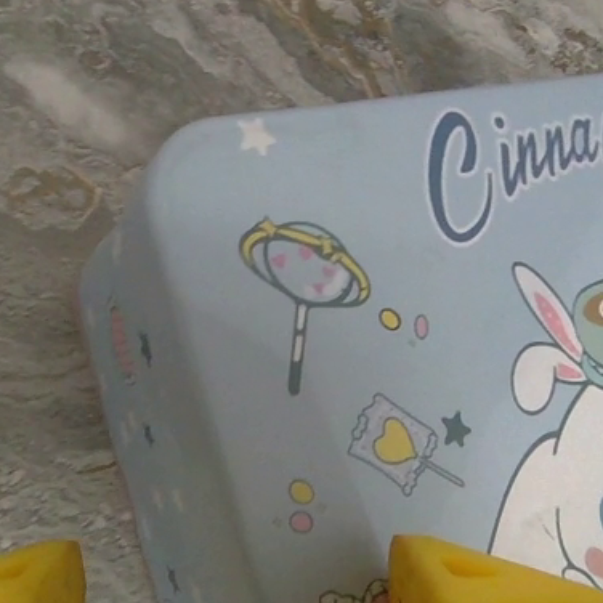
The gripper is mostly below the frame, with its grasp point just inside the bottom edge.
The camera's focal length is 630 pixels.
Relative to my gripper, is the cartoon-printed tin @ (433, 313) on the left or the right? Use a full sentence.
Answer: To center on the cartoon-printed tin @ (433, 313), the arm must translate right.
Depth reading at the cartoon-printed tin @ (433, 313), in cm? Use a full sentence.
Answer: The camera sees the cartoon-printed tin @ (433, 313) at a depth of 10.3 cm.
